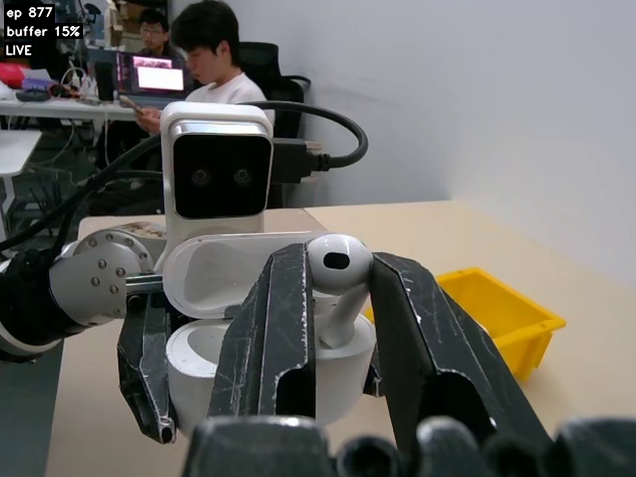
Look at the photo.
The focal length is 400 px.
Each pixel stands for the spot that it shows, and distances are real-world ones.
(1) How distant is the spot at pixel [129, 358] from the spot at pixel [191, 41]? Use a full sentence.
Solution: Going straight from the spot at pixel [191, 41] to the spot at pixel [129, 358] covers 50.8 in.
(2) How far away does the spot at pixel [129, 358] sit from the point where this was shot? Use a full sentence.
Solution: The scene depth at the spot at pixel [129, 358] is 4.7 in.
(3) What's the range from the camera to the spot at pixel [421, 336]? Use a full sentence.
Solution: The camera is separated from the spot at pixel [421, 336] by 2.6 in.
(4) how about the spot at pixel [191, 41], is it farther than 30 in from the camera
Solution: yes
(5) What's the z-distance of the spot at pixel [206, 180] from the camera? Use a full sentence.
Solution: The camera sees the spot at pixel [206, 180] at a depth of 6.3 in.
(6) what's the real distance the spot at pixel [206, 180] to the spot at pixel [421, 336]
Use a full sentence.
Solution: The estimated distance from the spot at pixel [421, 336] to the spot at pixel [206, 180] is 4.7 in.
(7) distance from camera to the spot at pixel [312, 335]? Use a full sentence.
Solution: From the lens, the spot at pixel [312, 335] is about 2.5 in away.
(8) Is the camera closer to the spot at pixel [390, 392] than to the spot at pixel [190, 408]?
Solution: yes
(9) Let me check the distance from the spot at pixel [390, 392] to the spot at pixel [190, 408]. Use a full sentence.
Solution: The actual distance between the spot at pixel [390, 392] and the spot at pixel [190, 408] is close to 2.2 in.
